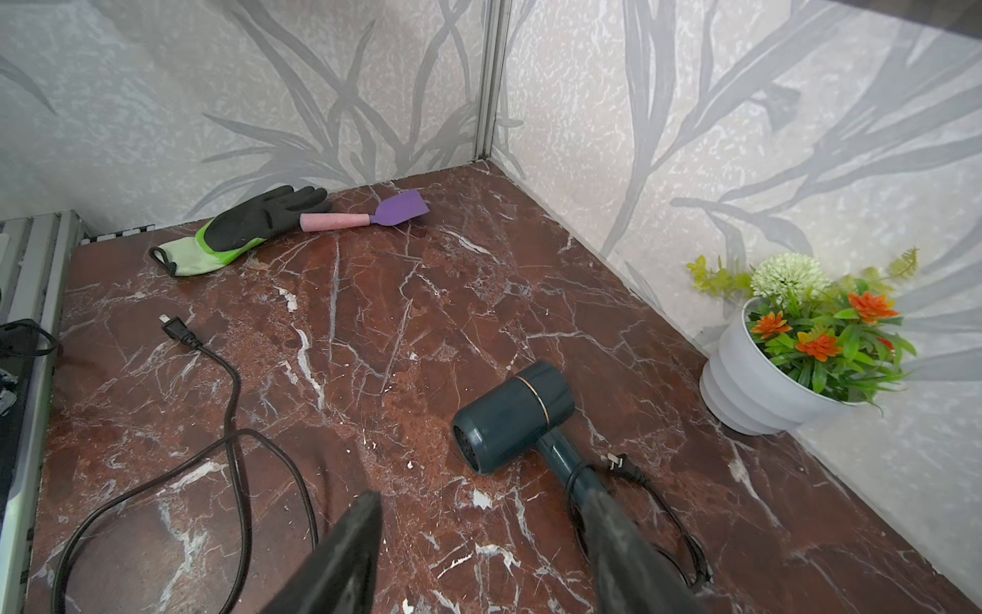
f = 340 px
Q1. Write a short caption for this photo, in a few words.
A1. Household items on a marbled surface

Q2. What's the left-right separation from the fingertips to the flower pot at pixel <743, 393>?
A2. 28.5 cm right

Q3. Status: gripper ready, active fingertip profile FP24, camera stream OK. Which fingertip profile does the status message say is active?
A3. The active fingertip profile is FP24.

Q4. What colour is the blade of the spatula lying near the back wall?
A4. The spatula's blade is purple.

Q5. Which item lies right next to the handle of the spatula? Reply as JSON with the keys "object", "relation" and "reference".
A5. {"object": "work glove", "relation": "next to", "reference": "spatula"}

